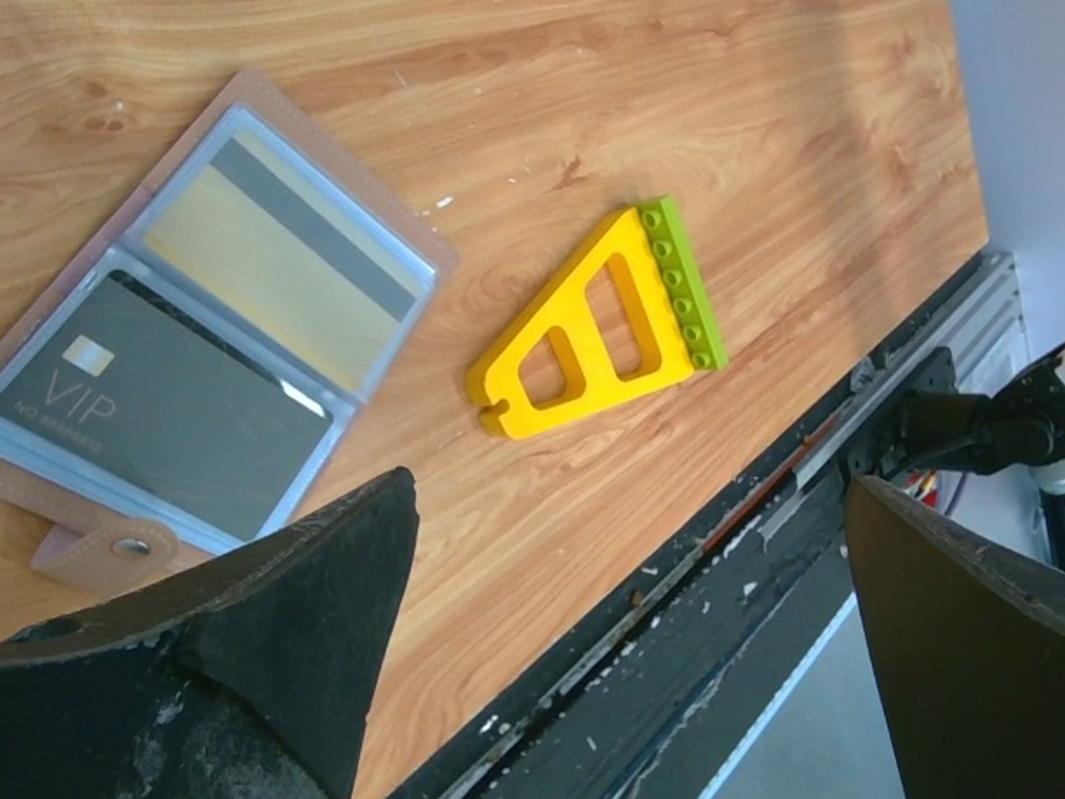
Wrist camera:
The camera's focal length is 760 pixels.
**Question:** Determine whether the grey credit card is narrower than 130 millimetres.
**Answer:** Yes

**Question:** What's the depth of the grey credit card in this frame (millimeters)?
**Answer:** 235

